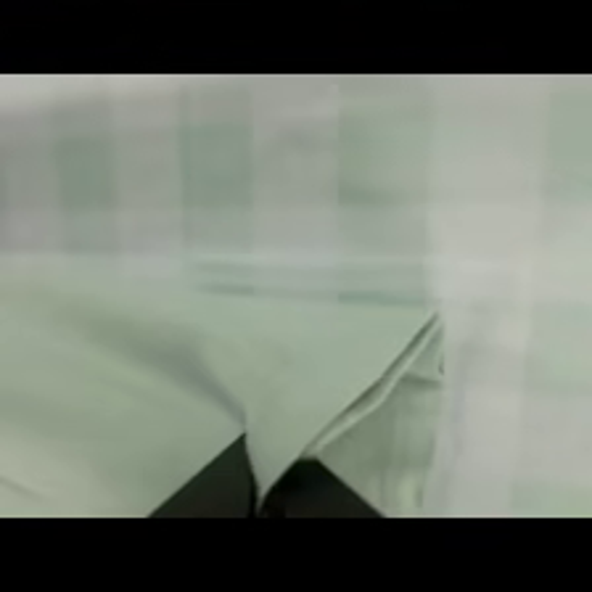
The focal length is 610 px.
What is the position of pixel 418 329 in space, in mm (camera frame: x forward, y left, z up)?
(255, -68, 0)

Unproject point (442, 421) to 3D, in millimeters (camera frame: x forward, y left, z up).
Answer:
(262, -80, -40)

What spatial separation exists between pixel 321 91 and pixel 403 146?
0.04m

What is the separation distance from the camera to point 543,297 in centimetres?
23.2

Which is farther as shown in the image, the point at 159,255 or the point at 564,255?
the point at 159,255

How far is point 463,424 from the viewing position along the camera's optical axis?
259 mm

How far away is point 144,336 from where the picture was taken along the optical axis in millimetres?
304

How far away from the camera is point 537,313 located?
23.5 cm

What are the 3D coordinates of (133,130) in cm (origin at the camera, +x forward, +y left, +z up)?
(29.3, 6.0, 9.6)

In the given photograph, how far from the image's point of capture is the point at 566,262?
22.4cm

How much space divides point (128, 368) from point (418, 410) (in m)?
0.14

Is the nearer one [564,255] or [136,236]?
[564,255]

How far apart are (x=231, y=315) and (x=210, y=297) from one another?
0.01 metres

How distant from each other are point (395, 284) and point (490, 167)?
2.31 inches

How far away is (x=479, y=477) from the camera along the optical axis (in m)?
0.26

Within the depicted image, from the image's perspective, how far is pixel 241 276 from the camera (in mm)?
290

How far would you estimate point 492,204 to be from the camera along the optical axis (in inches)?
9.02

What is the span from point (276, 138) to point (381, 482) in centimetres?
15.8

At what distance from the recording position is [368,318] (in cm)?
26.5
